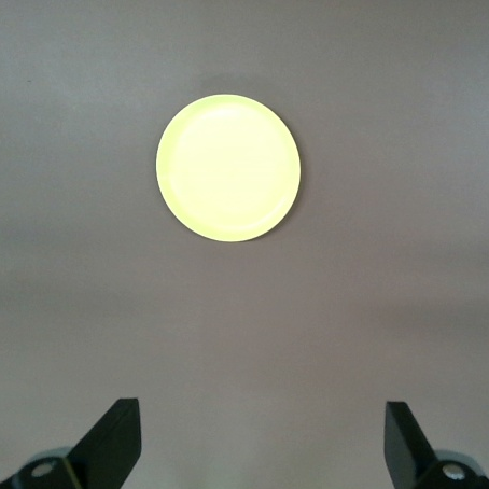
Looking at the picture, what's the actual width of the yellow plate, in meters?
0.186
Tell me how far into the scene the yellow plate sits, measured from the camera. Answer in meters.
0.544
